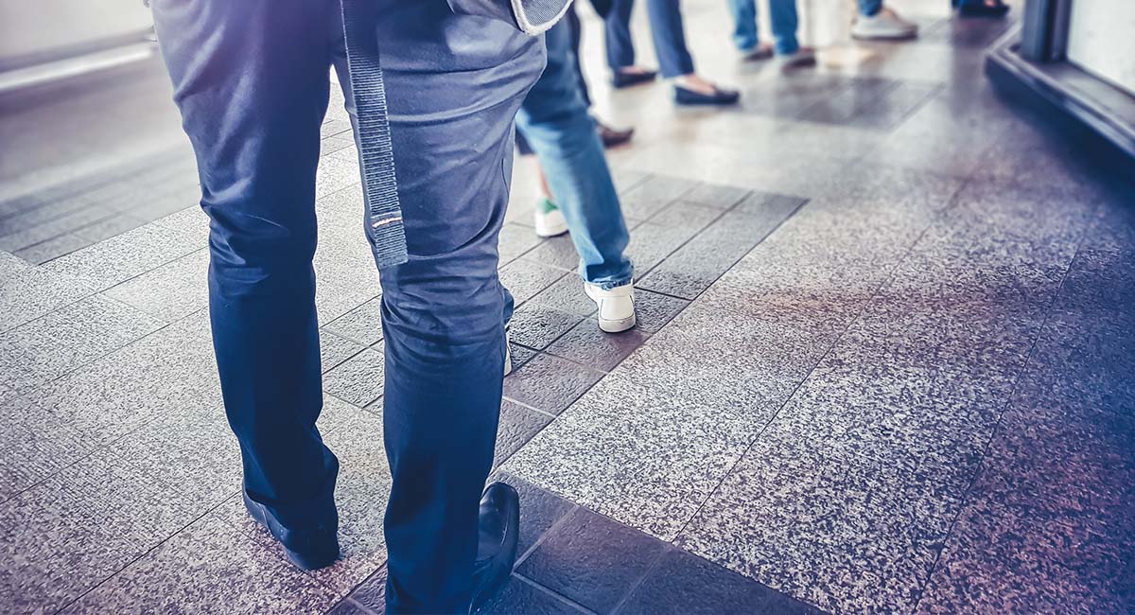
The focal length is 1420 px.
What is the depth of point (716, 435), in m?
2.638
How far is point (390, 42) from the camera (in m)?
1.843
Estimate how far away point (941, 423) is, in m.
2.624
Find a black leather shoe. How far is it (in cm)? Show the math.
Pixel: (300, 541)
Endpoints: (244, 506), (337, 558)
Size in the image = sqrt((337 - 244)**2 + (558 - 506)**2) = 107 px
Physical size ~ 17.7 cm
Distance from the camera = focal length * physical size / size in the image = 1420 * 17.7 / 107 = 234.9 cm
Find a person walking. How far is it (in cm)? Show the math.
Pixel: (578, 184)
Endpoints: (546, 34), (619, 331)
Size in the image = sqrt((619 - 546)**2 + (331 - 34)**2) = 306 px
Physical size ~ 63.4 cm
Distance from the camera = focal length * physical size / size in the image = 1420 * 63.4 / 306 = 294.2 cm
